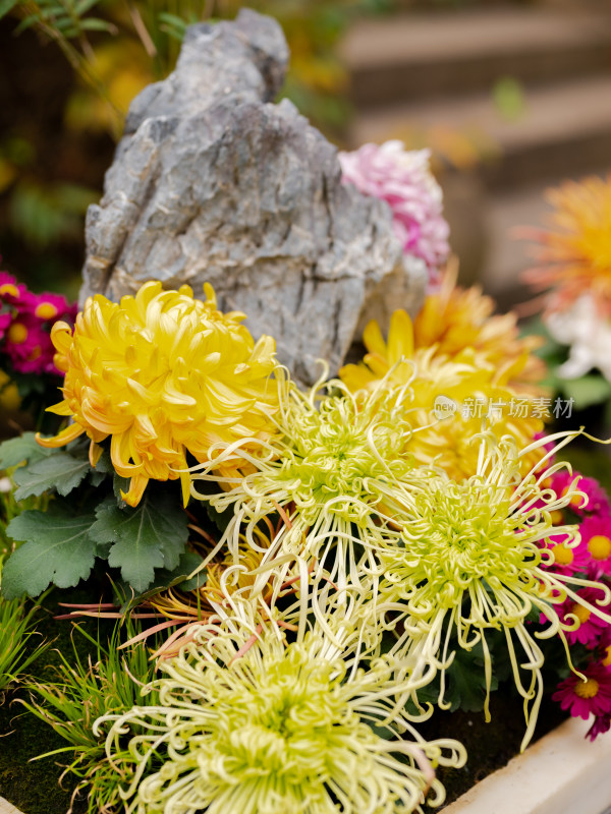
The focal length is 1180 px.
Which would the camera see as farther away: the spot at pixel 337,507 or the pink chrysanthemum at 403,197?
the pink chrysanthemum at 403,197
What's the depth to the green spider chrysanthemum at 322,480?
62.0 cm
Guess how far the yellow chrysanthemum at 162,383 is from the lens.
59.7 cm
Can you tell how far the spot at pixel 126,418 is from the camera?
59.8 cm
